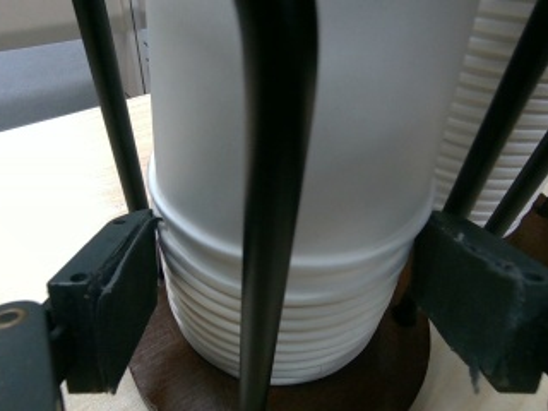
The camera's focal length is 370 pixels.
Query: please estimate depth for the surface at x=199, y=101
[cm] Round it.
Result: 5 cm
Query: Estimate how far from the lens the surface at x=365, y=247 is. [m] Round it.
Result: 0.07 m
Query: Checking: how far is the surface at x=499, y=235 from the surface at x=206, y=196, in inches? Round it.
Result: 4 in
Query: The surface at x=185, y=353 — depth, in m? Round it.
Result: 0.10 m
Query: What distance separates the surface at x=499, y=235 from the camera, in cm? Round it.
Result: 12 cm
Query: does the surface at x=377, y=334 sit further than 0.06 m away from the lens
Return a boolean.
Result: true
